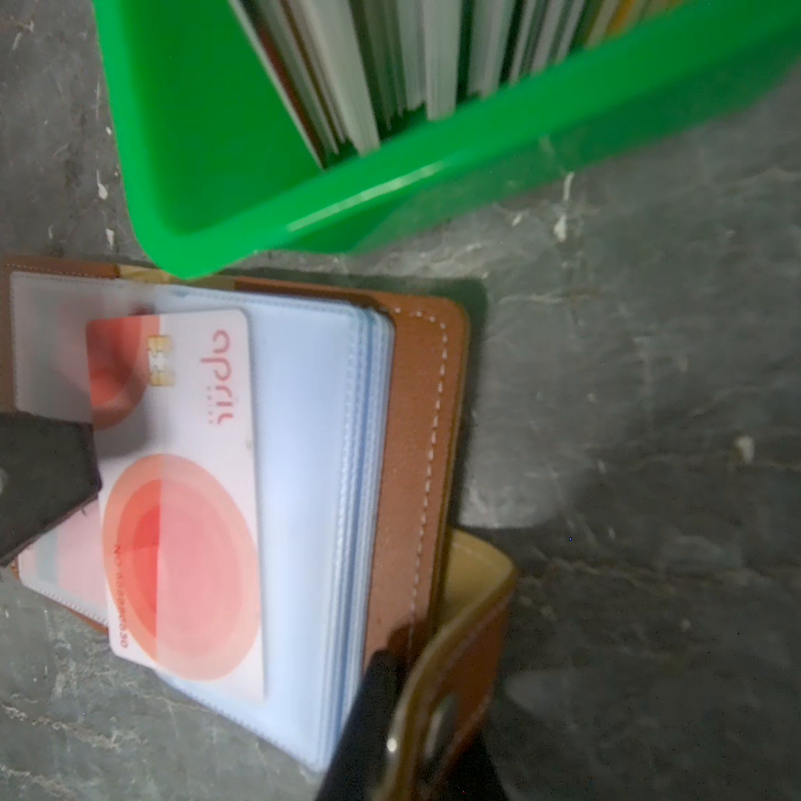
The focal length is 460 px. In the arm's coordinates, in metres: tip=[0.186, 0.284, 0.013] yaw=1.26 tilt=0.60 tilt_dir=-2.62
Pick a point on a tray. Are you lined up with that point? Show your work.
Tray: pixel (226, 163)
Spot straight below the gripper: (408, 673)
Error right in the image ≈ -0.018 m
Error up in the image ≈ 0.088 m
Image right, in the arm's axes = (cos(yaw), sin(yaw)) = (cos(1.26), sin(1.26)) = (0.306, 0.952)
Image up, in the arm's axes = (-sin(yaw), cos(yaw)) = (-0.952, 0.306)
Move = error right × image right + error up × image up = -0.018 × (0.306, 0.952) + 0.088 × (-0.952, 0.306) = (-0.089, 0.010) m
New position = tip + move = (0.186, 0.284) + (-0.089, 0.010) = (0.097, 0.294) m
Distance to move = √((-0.089)² + 0.010²) = 0.090 m
Lined up (within 0.02 m)? 0.090 ≥ 0.02, so no
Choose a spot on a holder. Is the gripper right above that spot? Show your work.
Holder: pixel (414, 440)
Spot straight below the gripper: (408, 673)
Error right in the image ≈ 0.002 m
Error up in the image ≈ 0.045 m
Image right, in the arm's axes = (cos(yaw), sin(yaw)) = (cos(1.26), sin(1.26)) = (0.306, 0.952)
Image up, in the arm's axes = (-sin(yaw), cos(yaw)) = (-0.952, 0.306)
Move = error right × image right + error up × image up = 0.002 × (0.306, 0.952) + 0.045 × (-0.952, 0.306) = (-0.042, 0.016) m
New position = tip + move = (0.186, 0.284) + (-0.042, 0.016) = (0.144, 0.300) m
Distance to move = √((-0.042)² + 0.016²) = 0.045 m
Lined up (within 0.02 m)? 0.045 ≥ 0.02, so no
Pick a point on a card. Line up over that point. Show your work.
Card: pixel (184, 496)
Spot straight below the gripper: (408, 673)
Error right in the image ≈ -0.056 m
Error up in the image ≈ 0.030 m
Image right, in the arm's axes = (cos(yaw), sin(yaw)) = (cos(1.26), sin(1.26)) = (0.306, 0.952)
Image up, in the arm's axes = (-sin(yaw), cos(yaw)) = (-0.952, 0.306)
Move = error right × image right + error up × image up = -0.056 × (0.306, 0.952) + 0.030 × (-0.952, 0.306) = (-0.046, -0.044) m
New position = tip + move = (0.186, 0.284) + (-0.046, -0.044) = (0.140, 0.240) m
Distance to move = √((-0.046)² + (-0.044)²) = 0.064 m
Lined up to begin with (within 0.02 m)? 0.064 ≥ 0.02, so no
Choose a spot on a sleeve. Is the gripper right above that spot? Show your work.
Sleeve: pixel (52, 333)
Spot straight below the gripper: (408, 673)
Error right in the image ≈ -0.112 m
Error up in the image ≈ 0.068 m
Image right, in the arm's axes = (cos(yaw), sin(yaw)) = (cos(1.26), sin(1.26)) = (0.306, 0.952)
Image up, in the arm's axes = (-sin(yaw), cos(yaw)) = (-0.952, 0.306)
Move = error right × image right + error up × image up = -0.112 × (0.306, 0.952) + 0.068 × (-0.952, 0.306) = (-0.099, -0.086) m
New position = tip + move = (0.186, 0.284) + (-0.099, -0.086) = (0.087, 0.198) m
Distance to move = √((-0.099)² + (-0.086)²) = 0.131 m
Lined up (within 0.02 m)? 0.131 ≥ 0.02, so no
